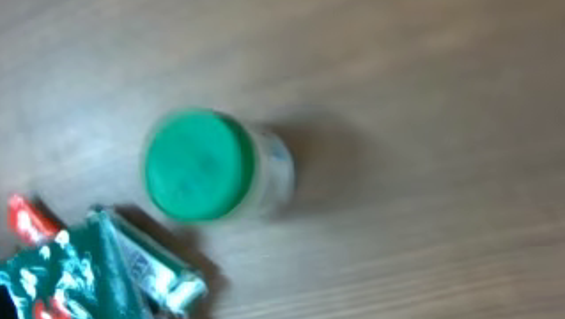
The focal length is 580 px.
Camera distance of point (418, 167)? Reply in plain English.
Point (418, 167) sits about 36.2cm away.

Work out how far point (91, 303) is from the camera's viewpoint. Reply in plain English.
39.7cm from the camera.

Tell me the distance from the viewpoint to point (392, 61). Reply in plain English.
37.4cm from the camera.

Work out how far point (418, 167) is from point (91, 303). Reply in plain English.
Around 23.5cm.

Distance of point (176, 300) from the lens? Reply in plain English.
It's roughly 38.9cm from the lens.

